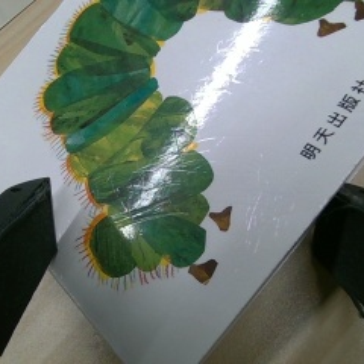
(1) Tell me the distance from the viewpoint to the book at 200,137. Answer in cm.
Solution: 8.8cm
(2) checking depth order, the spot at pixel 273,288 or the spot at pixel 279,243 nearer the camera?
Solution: the spot at pixel 279,243
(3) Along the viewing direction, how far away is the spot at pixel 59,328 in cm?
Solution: 10.6cm
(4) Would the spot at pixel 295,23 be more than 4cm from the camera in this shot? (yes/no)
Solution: yes
